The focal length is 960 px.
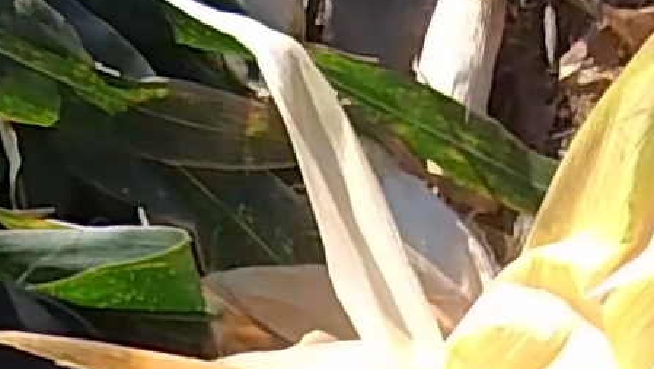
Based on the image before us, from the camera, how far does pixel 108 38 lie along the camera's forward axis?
693 millimetres

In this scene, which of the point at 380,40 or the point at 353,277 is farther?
the point at 380,40

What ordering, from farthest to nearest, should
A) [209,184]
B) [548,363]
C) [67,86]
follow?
[209,184] → [67,86] → [548,363]

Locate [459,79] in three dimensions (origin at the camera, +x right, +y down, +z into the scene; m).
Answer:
(0.121, -0.096, 0.895)

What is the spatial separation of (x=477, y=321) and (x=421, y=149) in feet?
1.598

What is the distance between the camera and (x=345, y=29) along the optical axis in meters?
0.970

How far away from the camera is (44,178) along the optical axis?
70.5cm

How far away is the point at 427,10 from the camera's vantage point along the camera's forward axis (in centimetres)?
96.5

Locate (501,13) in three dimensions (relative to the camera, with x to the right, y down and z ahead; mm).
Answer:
(164, -161, 926)

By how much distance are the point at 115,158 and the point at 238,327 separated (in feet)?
0.517

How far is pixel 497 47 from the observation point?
3.016ft

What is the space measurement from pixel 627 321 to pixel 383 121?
19.68 inches

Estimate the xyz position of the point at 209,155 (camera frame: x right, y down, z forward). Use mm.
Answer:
(-89, -22, 721)

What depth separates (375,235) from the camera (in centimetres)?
37.9

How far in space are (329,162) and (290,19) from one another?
1.823ft

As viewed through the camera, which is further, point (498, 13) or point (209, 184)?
point (498, 13)

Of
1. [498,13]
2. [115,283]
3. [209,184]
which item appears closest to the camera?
[115,283]

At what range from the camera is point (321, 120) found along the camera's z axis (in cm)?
38.8

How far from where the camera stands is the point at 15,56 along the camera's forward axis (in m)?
0.654

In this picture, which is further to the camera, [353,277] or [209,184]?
[209,184]

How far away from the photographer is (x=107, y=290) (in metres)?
0.490

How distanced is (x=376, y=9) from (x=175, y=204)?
1.168 feet

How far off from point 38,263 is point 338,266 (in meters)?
0.205
